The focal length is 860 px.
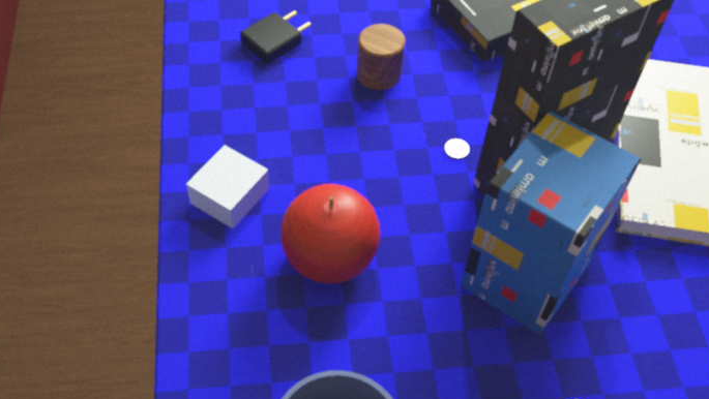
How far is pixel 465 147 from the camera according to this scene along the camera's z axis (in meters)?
0.686

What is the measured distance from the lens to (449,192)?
0.662 meters

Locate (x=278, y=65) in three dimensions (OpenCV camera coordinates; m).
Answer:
(-0.065, -0.115, 0.734)

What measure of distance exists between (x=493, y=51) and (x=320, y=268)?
0.279m

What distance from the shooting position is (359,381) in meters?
0.486

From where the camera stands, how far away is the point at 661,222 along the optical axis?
2.077 ft

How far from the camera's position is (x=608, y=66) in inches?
22.10

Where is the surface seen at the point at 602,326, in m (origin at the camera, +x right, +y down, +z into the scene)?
(0.171, 0.087, 0.600)

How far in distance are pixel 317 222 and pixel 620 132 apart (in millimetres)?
270

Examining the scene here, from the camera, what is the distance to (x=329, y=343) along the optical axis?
58.3 cm

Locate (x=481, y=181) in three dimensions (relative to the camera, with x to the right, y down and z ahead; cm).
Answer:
(9.6, -1.4, 65.4)

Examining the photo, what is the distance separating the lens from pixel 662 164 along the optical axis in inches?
26.19

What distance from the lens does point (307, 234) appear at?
566 millimetres

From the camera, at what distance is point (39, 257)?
1644 millimetres

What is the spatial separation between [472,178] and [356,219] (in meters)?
0.138

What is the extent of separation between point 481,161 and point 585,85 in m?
0.106
